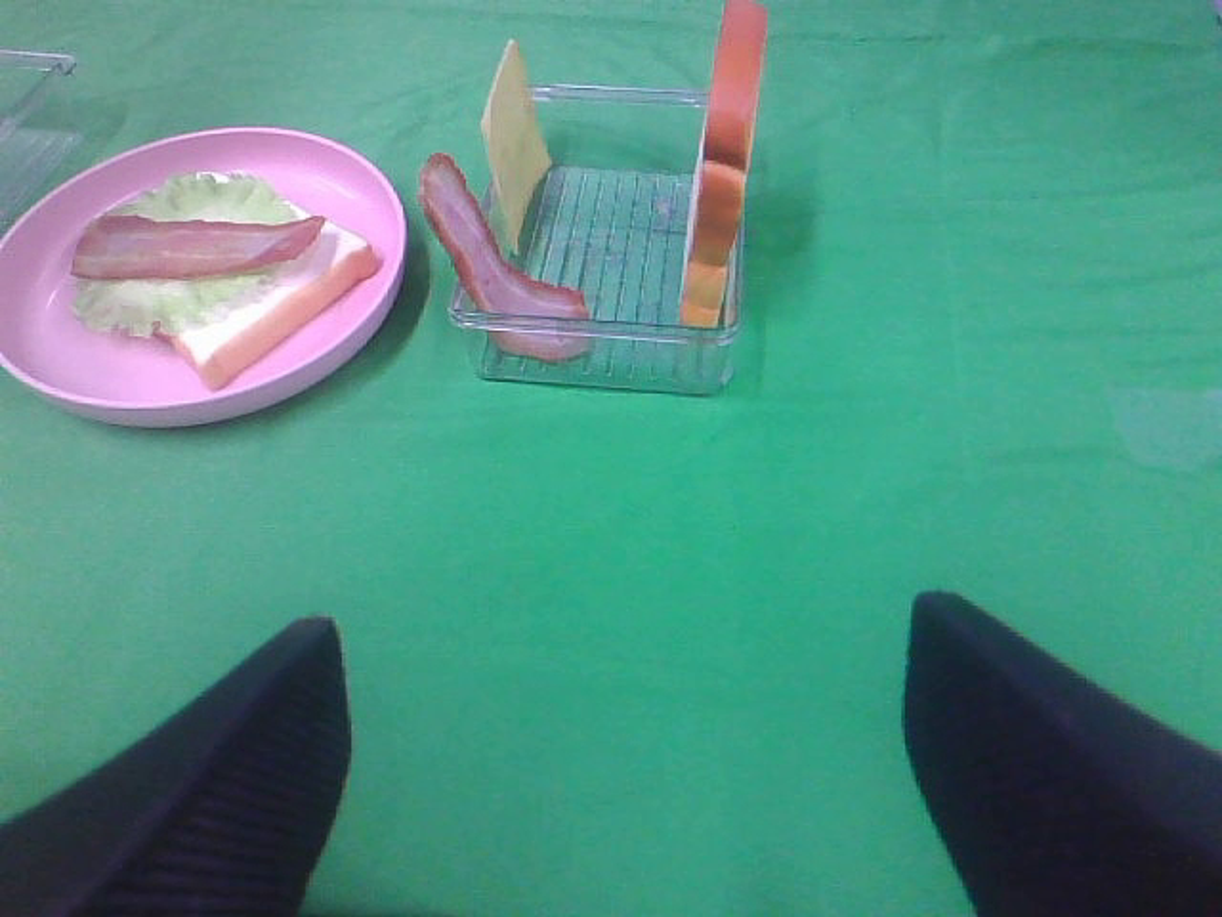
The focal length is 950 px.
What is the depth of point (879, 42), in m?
0.639
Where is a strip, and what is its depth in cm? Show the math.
Pixel: (125, 247)
Edge pixels: (77, 246), (308, 246)
Size in pixels = 308 - 77 = 231 px
Real size ≈ 11.8 cm
Distance = focal length × real size / size in pixels = 950 × 11.8 / 231 = 48.5 cm
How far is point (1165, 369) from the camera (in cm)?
45.9
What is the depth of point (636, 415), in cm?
44.6
